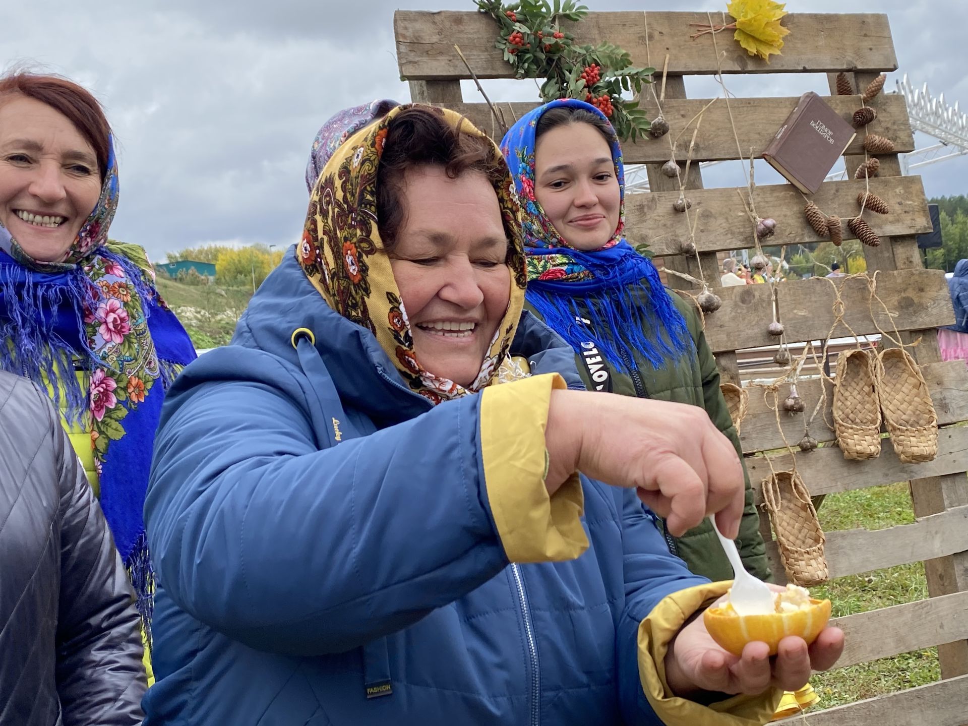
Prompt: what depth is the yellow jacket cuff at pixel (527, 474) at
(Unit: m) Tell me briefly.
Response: Around 1.11 meters.

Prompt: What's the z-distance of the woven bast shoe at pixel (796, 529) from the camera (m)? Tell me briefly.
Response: 2.48 meters, roughly.

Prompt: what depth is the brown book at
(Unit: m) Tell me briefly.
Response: I'd estimate 2.71 meters.

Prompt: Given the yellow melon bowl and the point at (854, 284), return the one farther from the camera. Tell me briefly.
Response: The more distant is the point at (854, 284).

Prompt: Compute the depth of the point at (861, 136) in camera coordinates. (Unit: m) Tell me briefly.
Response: Roughly 2.81 meters.

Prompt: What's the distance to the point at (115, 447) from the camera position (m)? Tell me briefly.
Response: 1.95 meters from the camera.

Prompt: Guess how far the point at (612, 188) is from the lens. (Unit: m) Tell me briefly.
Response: Roughly 2.16 meters from the viewpoint.

